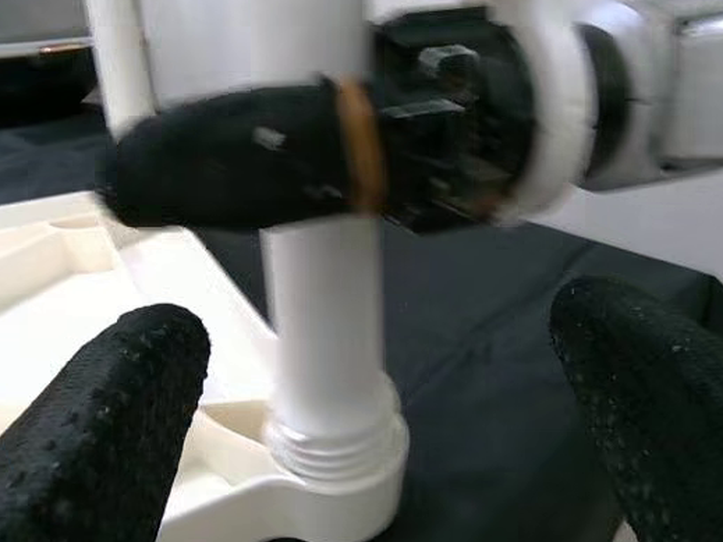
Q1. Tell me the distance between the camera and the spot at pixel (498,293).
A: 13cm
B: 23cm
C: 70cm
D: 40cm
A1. D

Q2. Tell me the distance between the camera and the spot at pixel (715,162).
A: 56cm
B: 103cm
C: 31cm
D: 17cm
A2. D

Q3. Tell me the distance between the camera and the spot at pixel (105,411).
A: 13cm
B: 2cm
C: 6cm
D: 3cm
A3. C

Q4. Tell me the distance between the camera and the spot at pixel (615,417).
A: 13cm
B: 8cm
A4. B

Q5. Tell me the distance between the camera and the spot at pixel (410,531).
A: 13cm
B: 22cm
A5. B

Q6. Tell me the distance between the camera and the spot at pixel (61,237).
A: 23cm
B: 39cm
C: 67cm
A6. B

